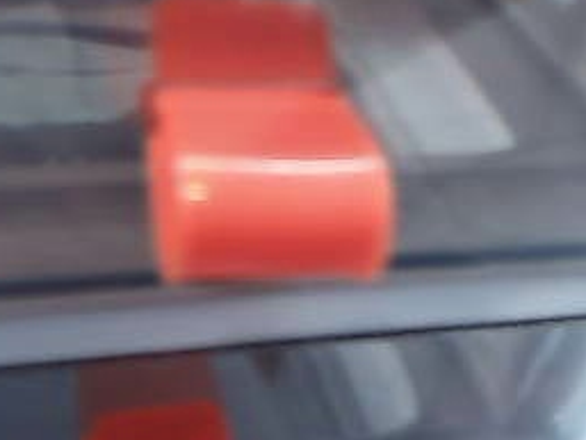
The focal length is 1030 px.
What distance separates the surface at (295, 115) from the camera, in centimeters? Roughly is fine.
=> The surface at (295, 115) sits about 9 cm away.
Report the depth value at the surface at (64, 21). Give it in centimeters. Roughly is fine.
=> Its depth is about 9 cm.
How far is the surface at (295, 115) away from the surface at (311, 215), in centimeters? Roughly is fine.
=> Looks like 1 cm.
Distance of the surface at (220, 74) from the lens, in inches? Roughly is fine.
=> Its depth is about 4 in.
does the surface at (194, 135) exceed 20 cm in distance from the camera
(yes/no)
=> no
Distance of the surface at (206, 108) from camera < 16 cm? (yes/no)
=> yes
